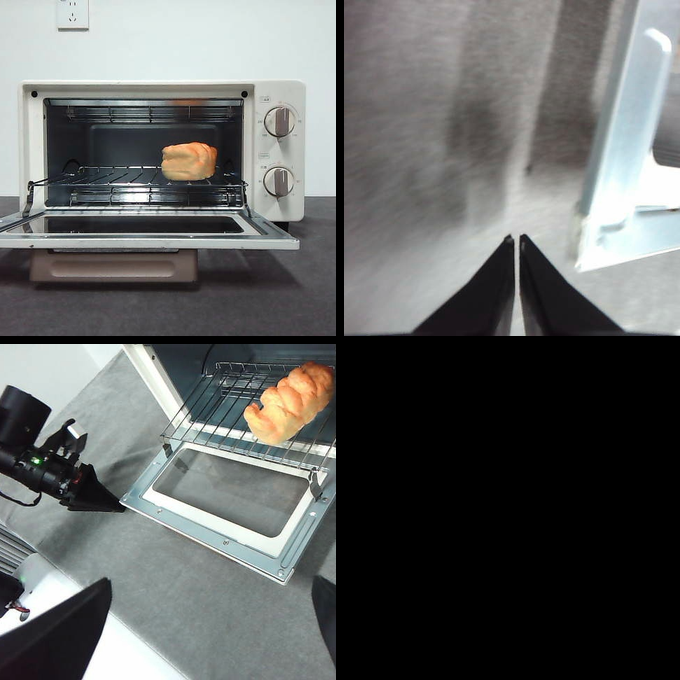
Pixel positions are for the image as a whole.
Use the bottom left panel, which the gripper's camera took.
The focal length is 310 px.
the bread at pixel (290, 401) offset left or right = 84 mm right
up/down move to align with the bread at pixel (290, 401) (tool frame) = 59 mm up
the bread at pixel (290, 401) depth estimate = 339 mm
